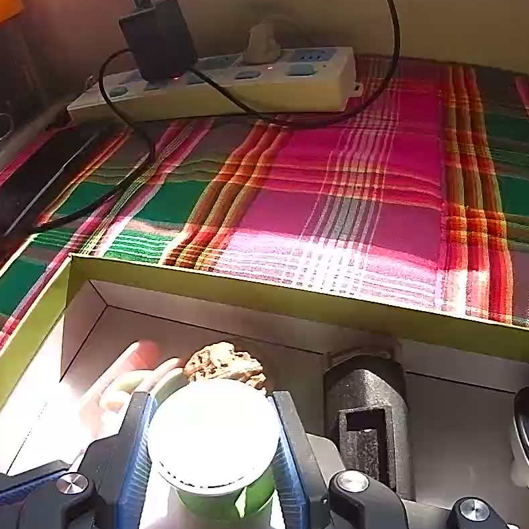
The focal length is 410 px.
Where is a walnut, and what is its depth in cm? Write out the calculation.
Location: (218, 361)
Edge pixels: (190, 359), (262, 368)
Apparent size = √((262 - 190)² + (368 - 359)²) = 73 px
Actual size ≈ 2.4 cm
Distance from the camera = focal length · actual size / apparent size = 410 · 2.4 / 73 = 13.5 cm
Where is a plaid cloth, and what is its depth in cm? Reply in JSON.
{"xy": [494, 195], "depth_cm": 16.8}
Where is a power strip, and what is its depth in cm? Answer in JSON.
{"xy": [308, 80], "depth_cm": 24.3}
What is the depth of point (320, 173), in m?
0.213
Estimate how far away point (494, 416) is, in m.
0.106
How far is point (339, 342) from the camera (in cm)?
12.8
